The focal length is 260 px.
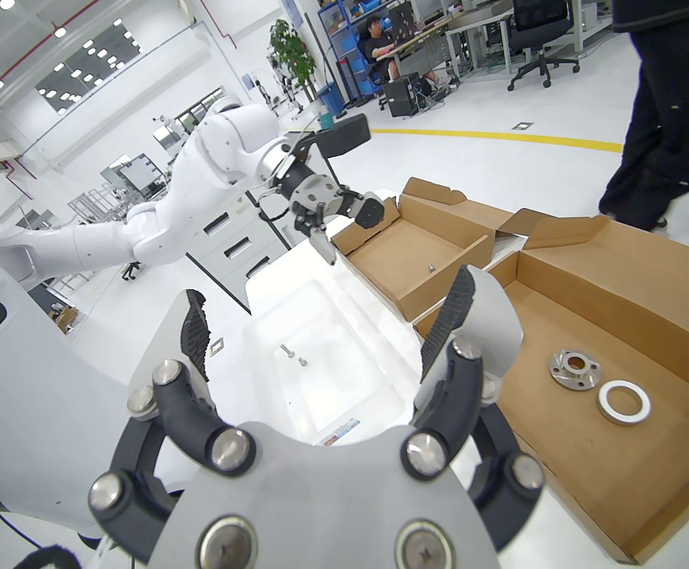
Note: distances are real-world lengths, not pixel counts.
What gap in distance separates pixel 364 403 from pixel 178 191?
0.47m

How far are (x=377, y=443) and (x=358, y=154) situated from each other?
3.62 m

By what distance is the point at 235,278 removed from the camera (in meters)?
1.29

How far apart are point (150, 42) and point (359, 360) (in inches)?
256.08

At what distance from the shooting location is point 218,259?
1.21m

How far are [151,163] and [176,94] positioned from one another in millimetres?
1396

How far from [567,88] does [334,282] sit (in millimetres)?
3108

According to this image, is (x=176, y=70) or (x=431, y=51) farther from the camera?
(x=176, y=70)

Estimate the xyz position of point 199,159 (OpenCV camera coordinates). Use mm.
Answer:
(-198, -173, 389)

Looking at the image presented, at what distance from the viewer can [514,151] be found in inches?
73.47

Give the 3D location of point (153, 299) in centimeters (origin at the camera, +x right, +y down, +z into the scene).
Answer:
(-213.0, 32.2, 307.9)

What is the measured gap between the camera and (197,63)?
4549 mm

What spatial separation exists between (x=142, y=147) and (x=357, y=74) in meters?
4.24

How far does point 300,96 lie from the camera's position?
4686 millimetres

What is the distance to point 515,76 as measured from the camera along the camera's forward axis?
2.59m

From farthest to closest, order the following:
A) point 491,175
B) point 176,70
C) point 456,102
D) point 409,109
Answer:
point 176,70, point 409,109, point 456,102, point 491,175

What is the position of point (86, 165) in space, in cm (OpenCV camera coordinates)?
(-463.6, -204.9, 471.9)

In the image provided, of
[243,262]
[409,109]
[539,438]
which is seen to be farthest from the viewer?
[409,109]

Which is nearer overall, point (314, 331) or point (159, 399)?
point (159, 399)

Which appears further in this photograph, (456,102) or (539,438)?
(456,102)

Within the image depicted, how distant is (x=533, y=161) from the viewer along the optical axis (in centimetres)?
169.2

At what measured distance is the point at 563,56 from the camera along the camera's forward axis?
2428 millimetres

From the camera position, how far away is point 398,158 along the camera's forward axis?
8.890 ft
